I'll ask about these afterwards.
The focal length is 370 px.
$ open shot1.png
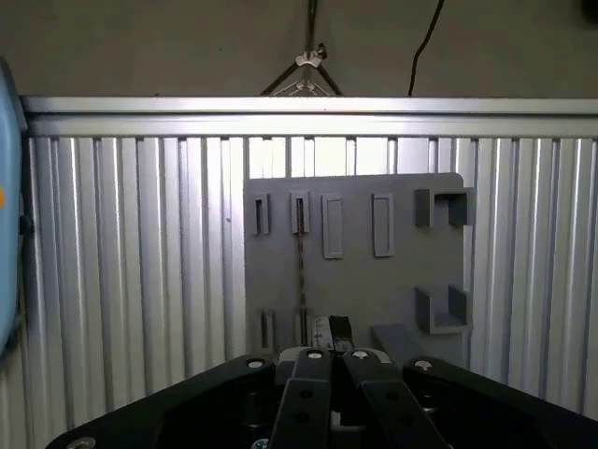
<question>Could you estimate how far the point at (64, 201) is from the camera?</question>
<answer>34.5 cm.</answer>
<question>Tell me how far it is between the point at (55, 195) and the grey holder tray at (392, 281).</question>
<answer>32.9 cm.</answer>
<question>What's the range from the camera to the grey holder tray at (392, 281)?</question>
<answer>35.1 cm.</answer>
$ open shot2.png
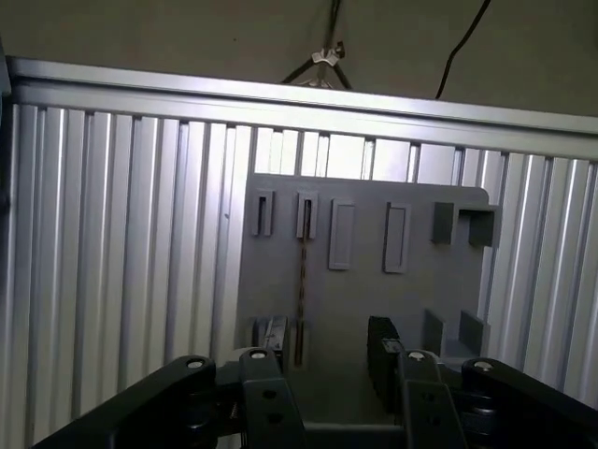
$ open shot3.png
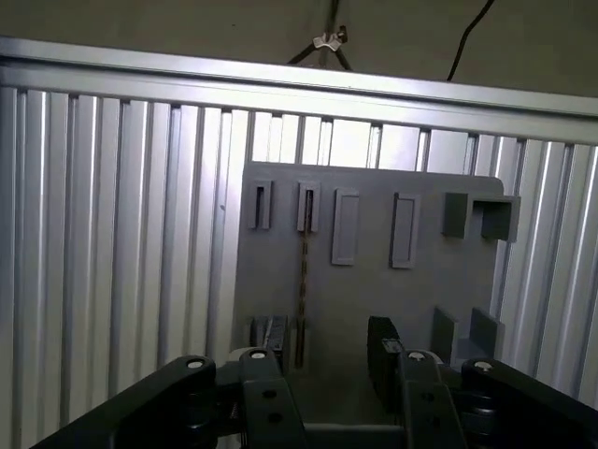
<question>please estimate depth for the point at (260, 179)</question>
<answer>26.7 cm.</answer>
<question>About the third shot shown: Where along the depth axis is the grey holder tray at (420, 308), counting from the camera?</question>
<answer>29.9 cm.</answer>
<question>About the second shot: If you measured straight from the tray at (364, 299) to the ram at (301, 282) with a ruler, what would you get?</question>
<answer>5.7 cm.</answer>
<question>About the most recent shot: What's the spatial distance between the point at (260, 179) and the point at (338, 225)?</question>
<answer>7.0 cm.</answer>
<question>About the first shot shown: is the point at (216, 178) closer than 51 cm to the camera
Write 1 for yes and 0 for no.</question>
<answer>1</answer>
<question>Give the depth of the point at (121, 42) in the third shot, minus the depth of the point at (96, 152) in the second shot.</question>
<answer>67.8 cm.</answer>
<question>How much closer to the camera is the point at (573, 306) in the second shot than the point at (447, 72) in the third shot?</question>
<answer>67.7 cm.</answer>
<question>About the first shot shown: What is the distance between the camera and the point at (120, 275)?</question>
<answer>35.2 cm.</answer>
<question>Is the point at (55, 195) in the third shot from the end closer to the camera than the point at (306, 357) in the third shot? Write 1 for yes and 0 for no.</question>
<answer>0</answer>
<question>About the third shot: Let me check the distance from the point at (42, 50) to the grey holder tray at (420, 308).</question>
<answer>35.6 cm.</answer>
